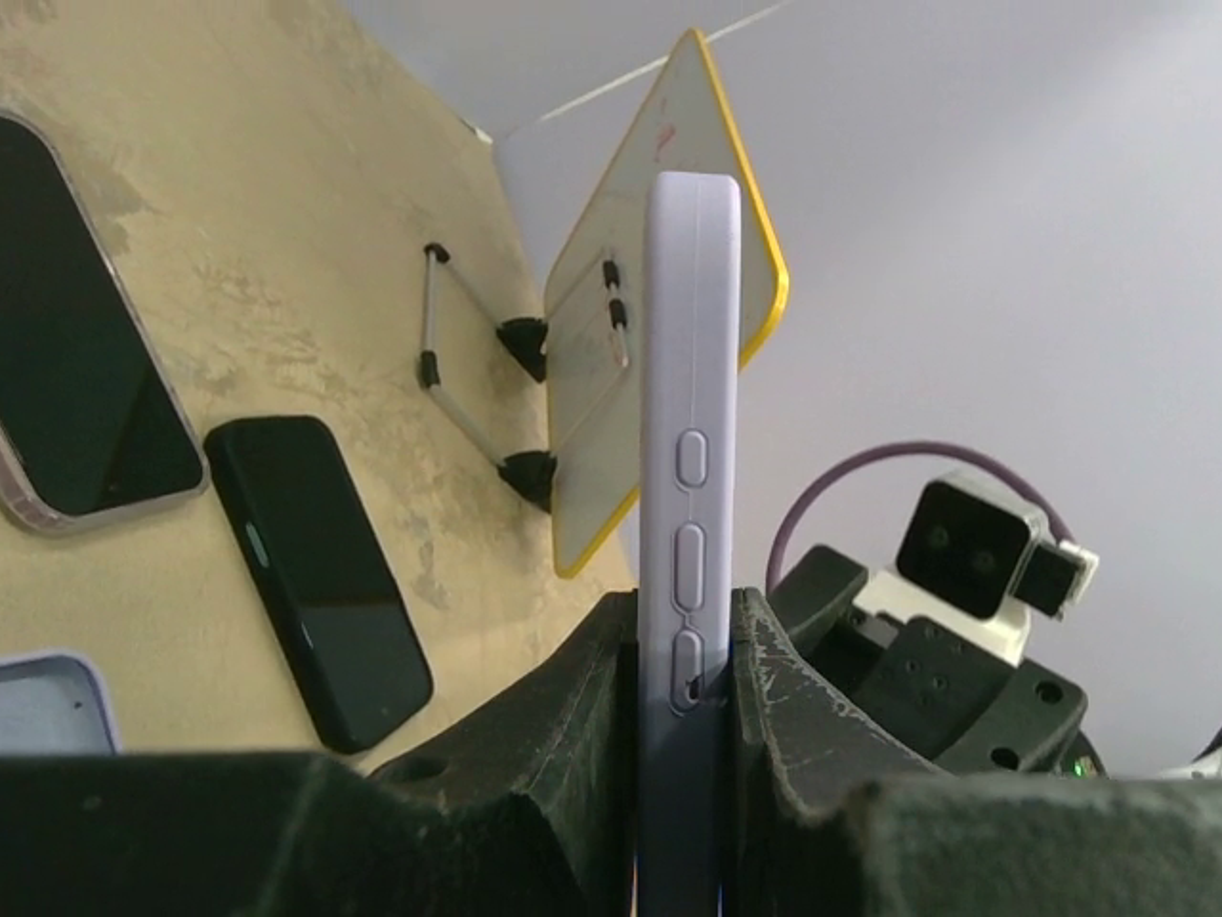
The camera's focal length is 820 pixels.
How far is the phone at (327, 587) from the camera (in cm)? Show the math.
Real size ≈ 15.0 cm
Edges: (255, 416), (388, 732)
Size in the image = √((388 − 255)² + (732 − 416)²) = 343 px
Distance from the camera = focal length × real size ÷ size in the image = 820 × 15.0 ÷ 343 = 35.9 cm
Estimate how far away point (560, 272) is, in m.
0.750
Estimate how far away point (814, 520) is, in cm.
80.1
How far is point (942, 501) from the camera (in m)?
0.294
